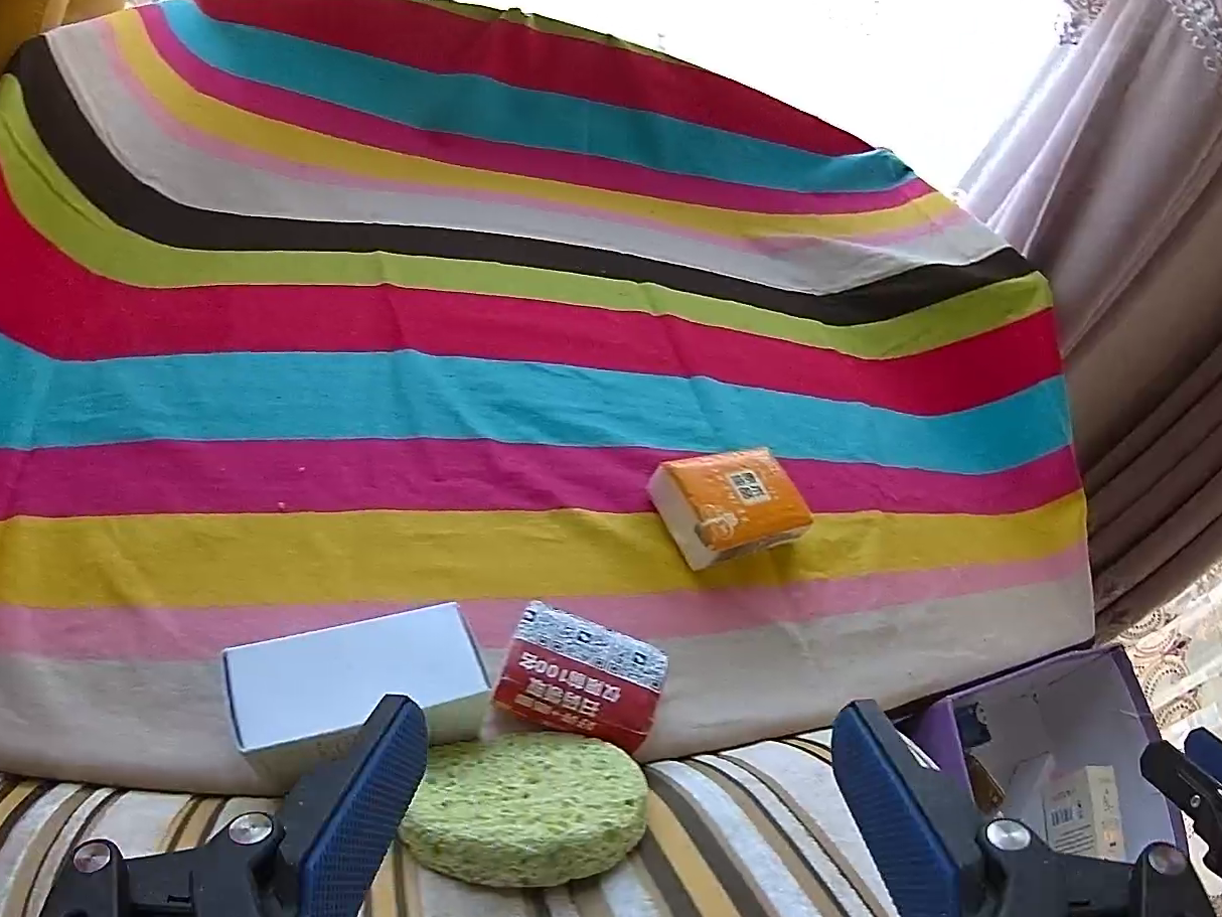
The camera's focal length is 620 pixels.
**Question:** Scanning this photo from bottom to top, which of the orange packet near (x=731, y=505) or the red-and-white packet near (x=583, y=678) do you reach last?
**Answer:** the orange packet

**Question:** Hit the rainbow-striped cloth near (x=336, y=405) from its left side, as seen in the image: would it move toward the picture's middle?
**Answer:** yes

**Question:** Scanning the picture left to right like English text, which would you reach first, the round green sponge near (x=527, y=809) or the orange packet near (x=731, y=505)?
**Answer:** the round green sponge

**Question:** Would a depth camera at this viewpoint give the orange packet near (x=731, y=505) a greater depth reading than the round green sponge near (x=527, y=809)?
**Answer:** yes

